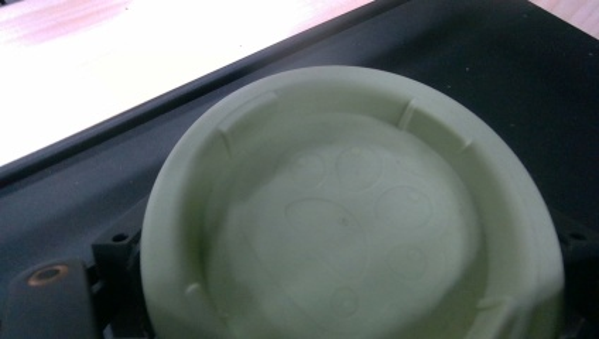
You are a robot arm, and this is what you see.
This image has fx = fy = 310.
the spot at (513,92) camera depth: 17 centimetres
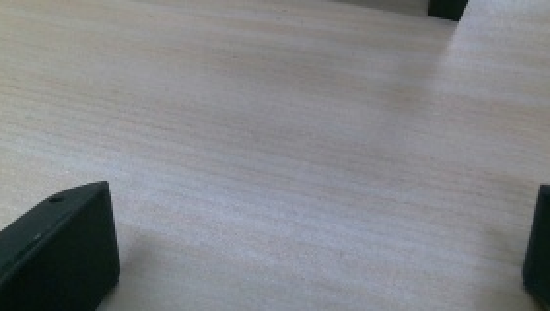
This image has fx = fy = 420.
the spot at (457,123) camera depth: 12 centimetres
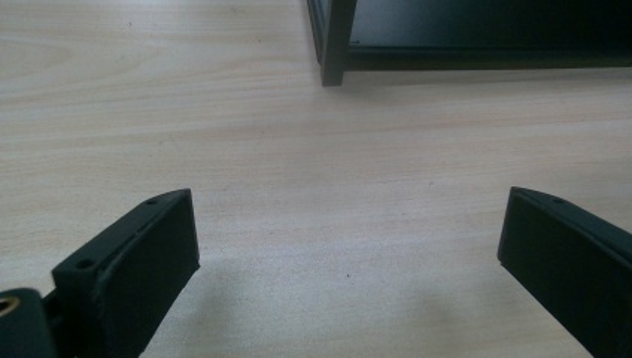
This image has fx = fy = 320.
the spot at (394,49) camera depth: 17 centimetres
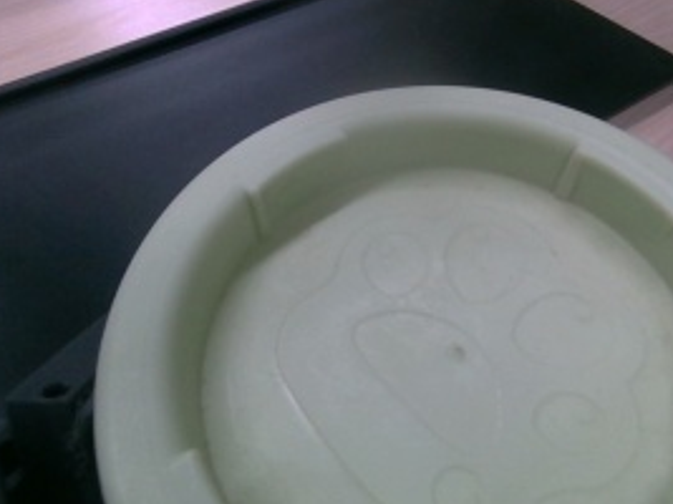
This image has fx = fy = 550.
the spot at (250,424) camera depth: 7 centimetres
